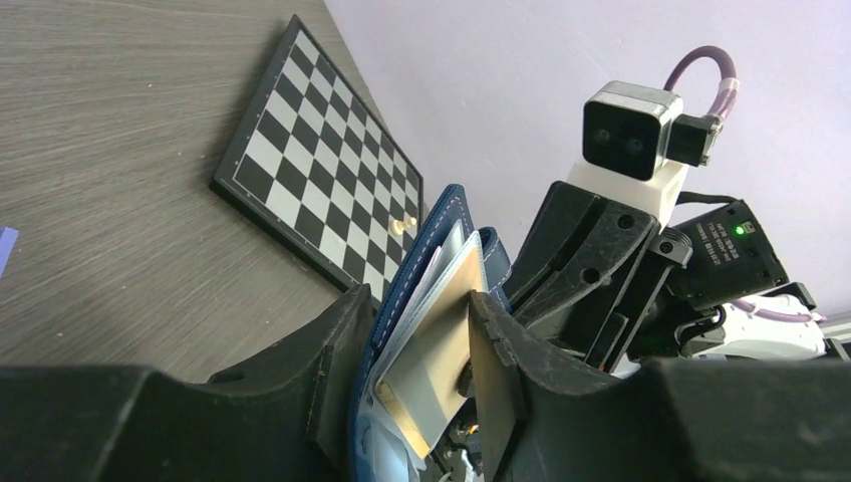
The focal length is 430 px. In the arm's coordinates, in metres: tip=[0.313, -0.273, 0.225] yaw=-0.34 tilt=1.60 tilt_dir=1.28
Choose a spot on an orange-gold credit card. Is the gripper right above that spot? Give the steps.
Orange-gold credit card: at (443, 336)
Where the gripper would land: (416, 295)
Error right in the picture ≈ 0.010 m
Error up in the picture ≈ -0.012 m
Picture right, in the arm's axes = (cos(yaw), sin(yaw)) = (cos(-0.34), sin(-0.34)) = (0.943, -0.333)
Picture up, in the arm's axes = (-sin(yaw), cos(yaw)) = (0.333, 0.943)
Move = error right · picture right + error up · picture up = 0.010 · (0.943, -0.333) + (-0.012) · (0.333, 0.943) = (0.005, -0.015) m
New position = tip + move = (0.313, -0.273) + (0.005, -0.015) = (0.318, -0.288) m
Length of the move = √(0.005² + (-0.015)²) = 0.016 m
Lined up (within 0.02 m)? 0.016 < 0.02, so yes
